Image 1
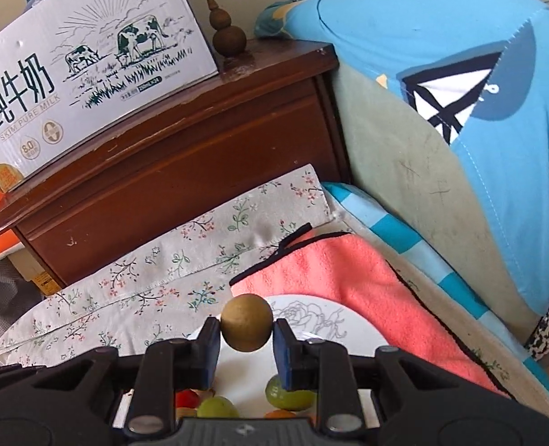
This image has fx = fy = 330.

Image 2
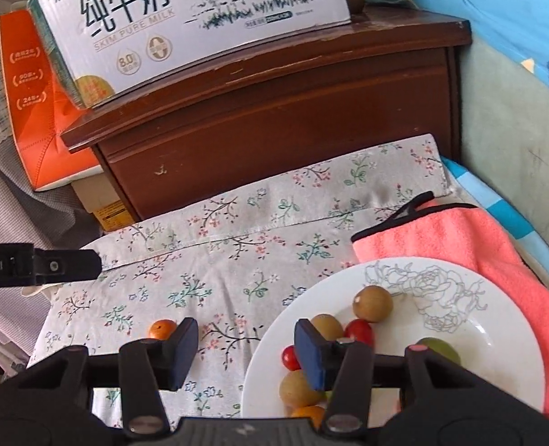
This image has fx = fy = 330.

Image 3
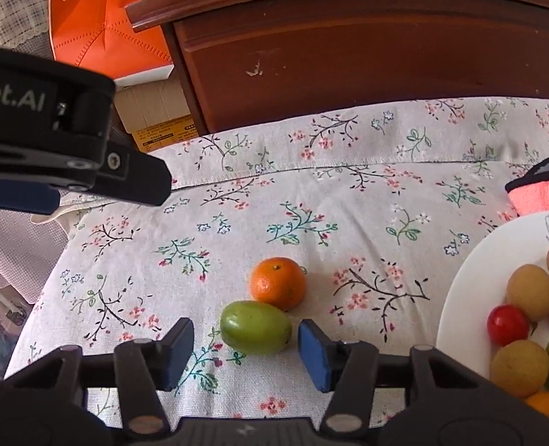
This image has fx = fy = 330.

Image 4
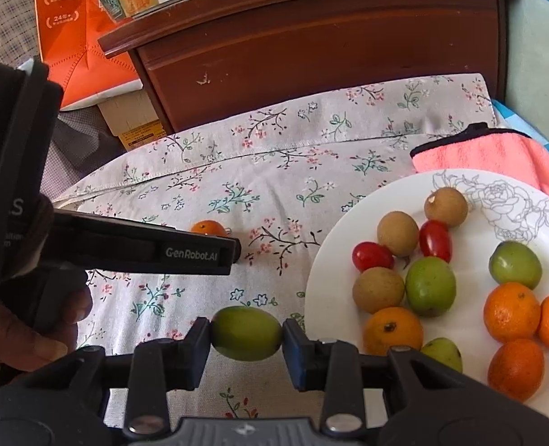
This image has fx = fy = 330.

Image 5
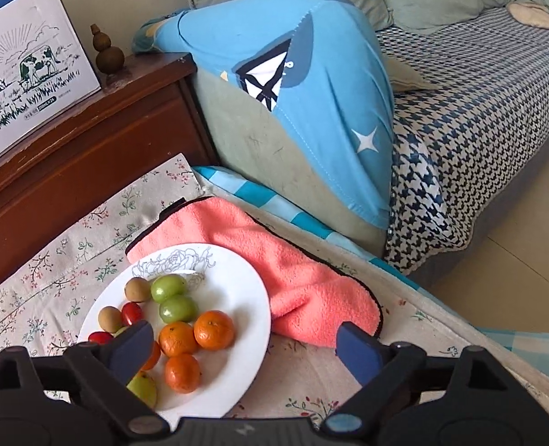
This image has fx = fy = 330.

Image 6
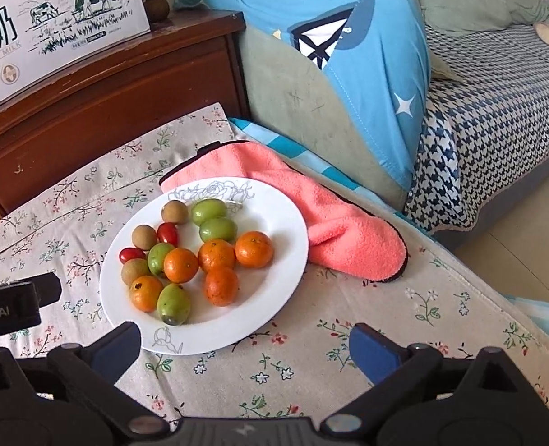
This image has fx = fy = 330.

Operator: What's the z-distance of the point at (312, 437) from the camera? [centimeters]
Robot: 5.1
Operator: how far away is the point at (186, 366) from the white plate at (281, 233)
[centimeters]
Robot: 14.5
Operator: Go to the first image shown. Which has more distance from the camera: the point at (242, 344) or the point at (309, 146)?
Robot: point at (309, 146)
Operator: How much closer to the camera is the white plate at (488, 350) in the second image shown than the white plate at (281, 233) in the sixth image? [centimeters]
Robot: 12.8
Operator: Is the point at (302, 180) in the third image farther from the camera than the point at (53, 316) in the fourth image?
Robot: Yes
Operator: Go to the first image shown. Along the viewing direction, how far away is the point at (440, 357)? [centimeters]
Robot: 19.9
